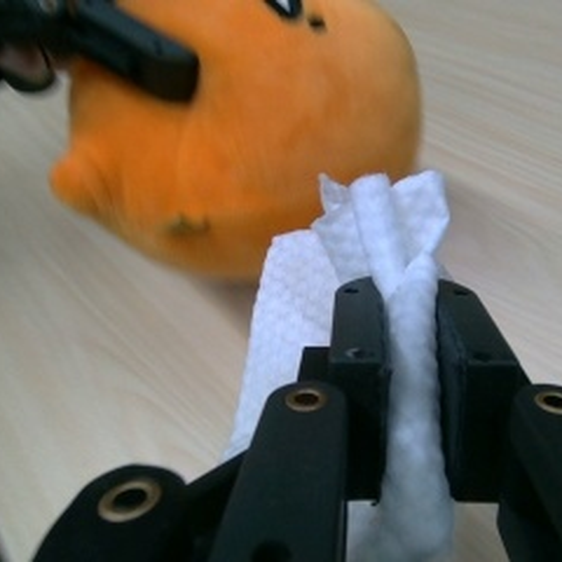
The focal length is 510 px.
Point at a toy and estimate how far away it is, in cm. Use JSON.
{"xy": [242, 129], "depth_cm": 17.5}
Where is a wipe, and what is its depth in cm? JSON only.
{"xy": [387, 230], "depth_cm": 11.7}
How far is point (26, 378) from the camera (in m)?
0.250
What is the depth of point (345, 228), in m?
0.134
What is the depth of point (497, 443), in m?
0.073
